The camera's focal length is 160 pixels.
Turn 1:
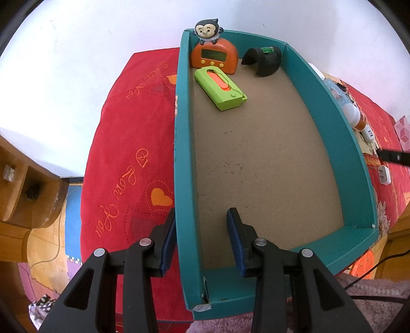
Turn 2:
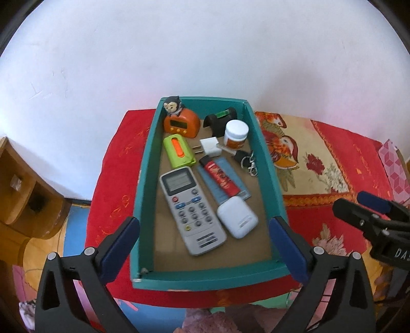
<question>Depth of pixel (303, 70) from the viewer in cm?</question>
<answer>27.4</answer>
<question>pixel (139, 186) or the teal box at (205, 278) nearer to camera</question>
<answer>teal box at (205, 278)</answer>
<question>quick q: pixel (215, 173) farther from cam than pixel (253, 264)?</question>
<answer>yes</answer>
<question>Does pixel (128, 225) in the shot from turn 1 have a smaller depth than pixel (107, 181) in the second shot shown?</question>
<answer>yes</answer>
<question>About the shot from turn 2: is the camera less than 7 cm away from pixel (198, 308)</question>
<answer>no</answer>
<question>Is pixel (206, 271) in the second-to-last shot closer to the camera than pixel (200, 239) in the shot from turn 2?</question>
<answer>yes</answer>
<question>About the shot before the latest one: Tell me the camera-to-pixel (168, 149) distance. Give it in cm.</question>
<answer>15.8</answer>
